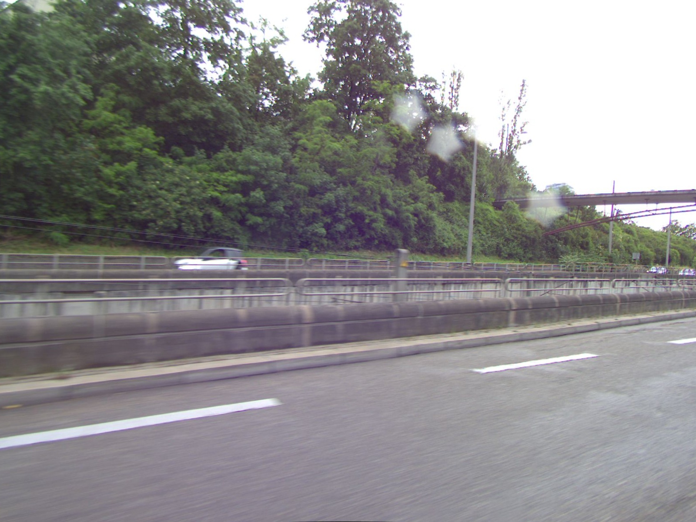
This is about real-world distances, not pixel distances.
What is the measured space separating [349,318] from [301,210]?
2139cm

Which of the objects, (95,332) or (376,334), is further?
(376,334)

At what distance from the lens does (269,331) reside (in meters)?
6.28

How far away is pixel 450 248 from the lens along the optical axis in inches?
1503

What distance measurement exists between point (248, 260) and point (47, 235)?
10939 mm

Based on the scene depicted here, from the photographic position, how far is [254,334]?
20.4 ft

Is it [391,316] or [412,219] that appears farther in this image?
[412,219]

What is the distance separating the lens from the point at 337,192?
28.9 meters

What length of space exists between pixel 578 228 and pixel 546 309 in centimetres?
4737

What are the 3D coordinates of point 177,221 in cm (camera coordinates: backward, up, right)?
(-2402, 212, -959)

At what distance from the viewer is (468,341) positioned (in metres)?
8.03

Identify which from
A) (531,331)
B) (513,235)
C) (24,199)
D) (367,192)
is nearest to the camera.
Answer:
(531,331)

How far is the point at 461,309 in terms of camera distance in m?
8.71

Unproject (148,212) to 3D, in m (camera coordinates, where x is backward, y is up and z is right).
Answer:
(-22.15, 2.45, -10.35)

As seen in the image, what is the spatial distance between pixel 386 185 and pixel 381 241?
4.30 meters

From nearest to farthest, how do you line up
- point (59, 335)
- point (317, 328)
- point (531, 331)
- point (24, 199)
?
point (59, 335) → point (317, 328) → point (531, 331) → point (24, 199)

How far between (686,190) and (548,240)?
47.5 ft

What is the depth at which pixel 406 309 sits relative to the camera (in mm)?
7831

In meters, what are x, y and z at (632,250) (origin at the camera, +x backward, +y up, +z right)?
(-63.72, 1.52, 42.15)

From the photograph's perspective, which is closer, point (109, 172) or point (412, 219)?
point (109, 172)

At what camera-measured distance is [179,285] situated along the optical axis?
46.5 feet

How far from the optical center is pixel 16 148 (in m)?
18.9

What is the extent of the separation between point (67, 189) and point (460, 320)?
66.2 ft
